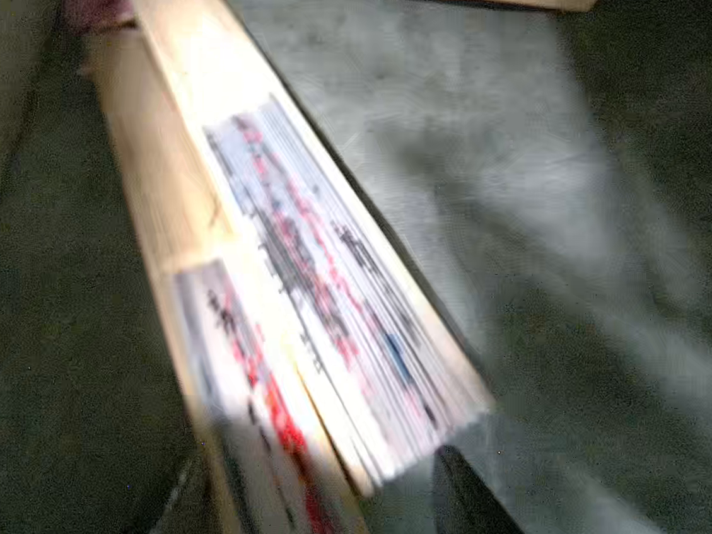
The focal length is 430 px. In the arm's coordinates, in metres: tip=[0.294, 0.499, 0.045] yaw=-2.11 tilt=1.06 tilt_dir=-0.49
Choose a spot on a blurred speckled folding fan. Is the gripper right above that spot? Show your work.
Blurred speckled folding fan: at (260, 419)
Spot straight below the gripper: (310, 461)
Offset right in the picture ≈ -0.010 m
Offset up in the picture ≈ 0.008 m
Picture right, in the arm's axes = (cos(yaw), sin(yaw)) = (cos(-2.11), sin(-2.11)) = (-0.513, -0.858)
Picture up, in the arm's axes = (-sin(yaw), cos(yaw)) = (0.858, -0.513)
Move = offset right * picture right + offset up * picture up = -0.010 * (-0.513, -0.858) + 0.008 * (0.858, -0.513) = (0.012, 0.004) m
Goal = tip + move = (0.294, 0.499) + (0.012, 0.004) = (0.306, 0.503) m
Length of the move = sqrt(0.012^2 + 0.004^2) = 0.013 m
Lined up (within 0.02 m)? 0.013 < 0.02, so yes
